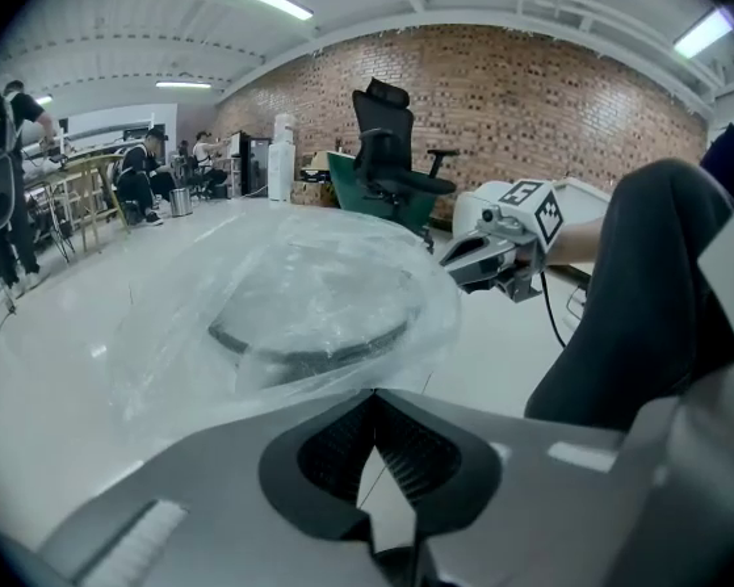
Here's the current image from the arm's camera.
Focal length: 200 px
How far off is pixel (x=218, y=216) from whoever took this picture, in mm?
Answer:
1682 millimetres
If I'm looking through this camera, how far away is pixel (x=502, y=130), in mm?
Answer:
1361 millimetres
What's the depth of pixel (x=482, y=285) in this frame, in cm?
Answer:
28.0 centimetres
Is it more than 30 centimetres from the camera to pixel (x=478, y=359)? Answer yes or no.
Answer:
yes
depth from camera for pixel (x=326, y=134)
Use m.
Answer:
2.298 metres
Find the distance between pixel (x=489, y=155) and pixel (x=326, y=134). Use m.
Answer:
2.088 metres
